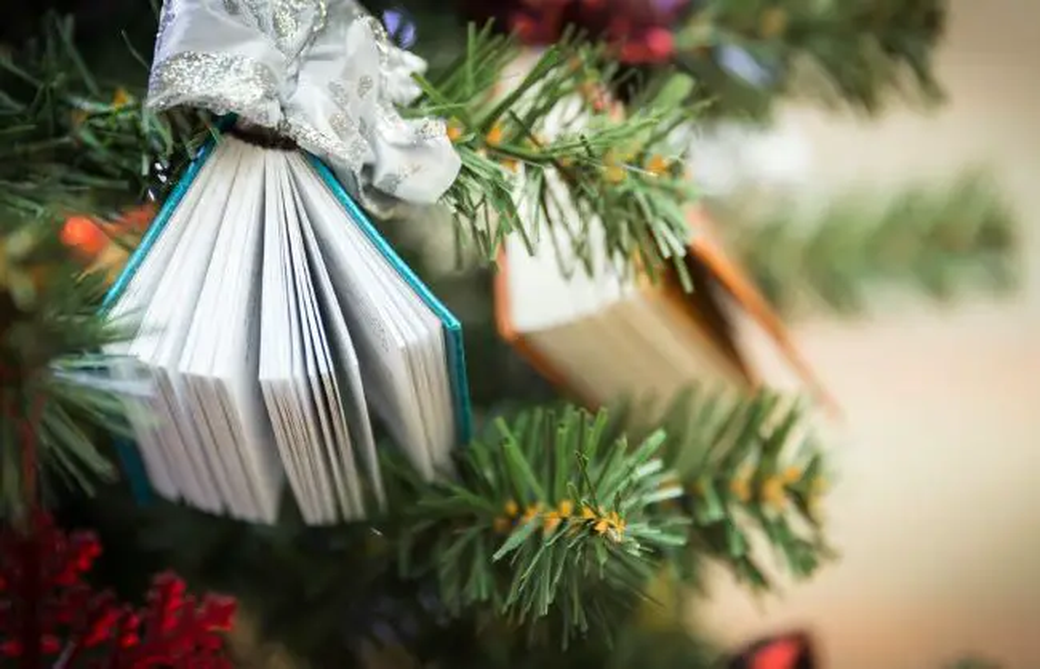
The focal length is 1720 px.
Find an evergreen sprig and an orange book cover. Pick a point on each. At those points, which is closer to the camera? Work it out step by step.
Evergreen sprig: pixel (880, 247), depth ≈ 40.5 cm
Orange book cover: pixel (690, 308), depth ≈ 30.7 cm
Depths: 30.7 < 40.5
Closer: orange book cover
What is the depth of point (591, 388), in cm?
31.0
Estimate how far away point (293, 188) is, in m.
0.242
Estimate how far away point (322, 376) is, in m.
0.235
